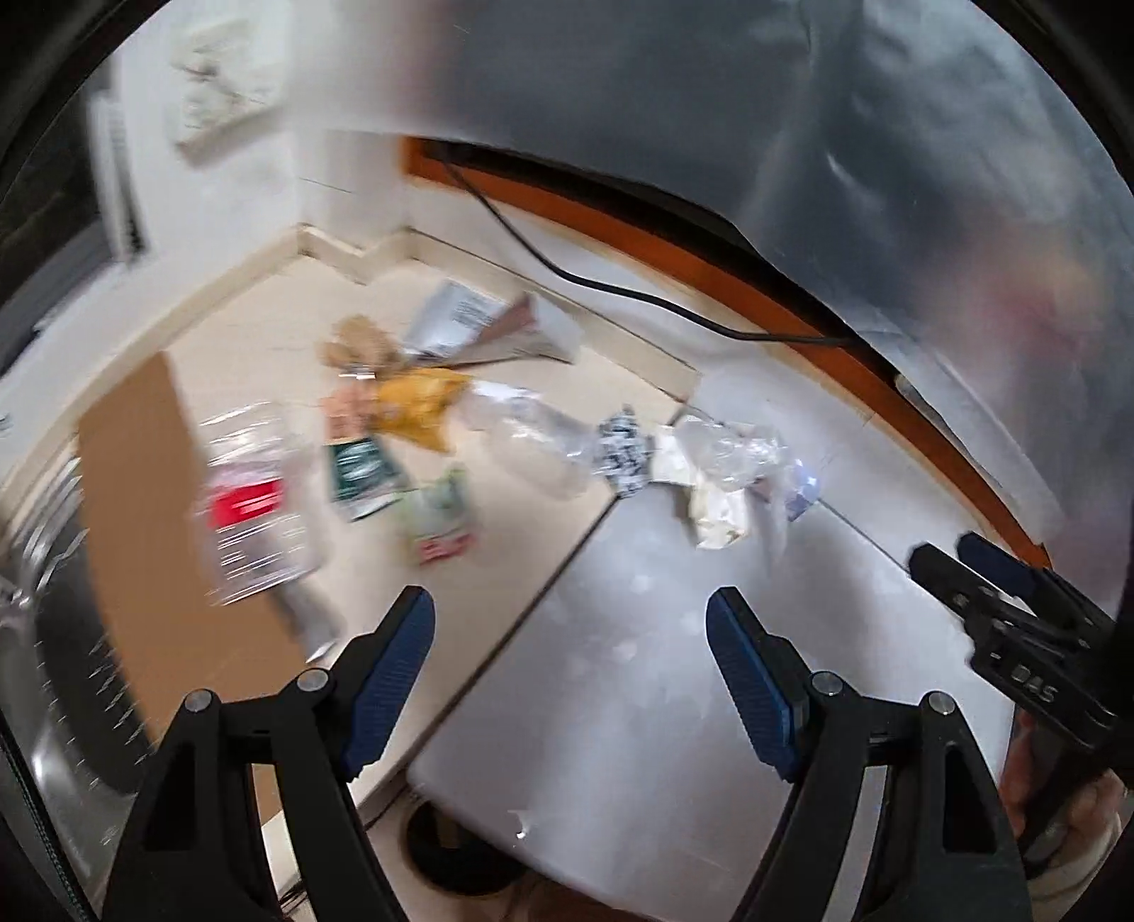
Point to a red label, then give the depth in inches. -> column 249, row 504, 9.8in
Find a yellow wrapper and give the pixel. -> column 419, row 405
What is the distance between the camera and the pale grey table at column 638, row 681 (inches)? Digits only. -> 10.3
